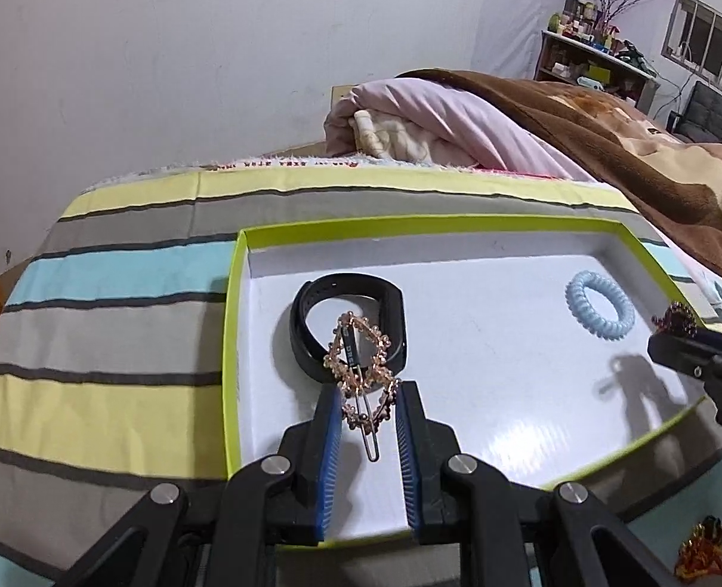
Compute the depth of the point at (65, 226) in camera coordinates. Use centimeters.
22.9 centimeters from the camera.

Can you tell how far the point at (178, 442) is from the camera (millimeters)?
It's 134 millimeters away.

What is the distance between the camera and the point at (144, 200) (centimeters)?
Approximately 25.4 centimeters.

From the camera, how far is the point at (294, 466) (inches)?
About 3.0 inches.

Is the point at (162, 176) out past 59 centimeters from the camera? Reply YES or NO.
NO

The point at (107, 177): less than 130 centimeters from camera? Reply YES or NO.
YES

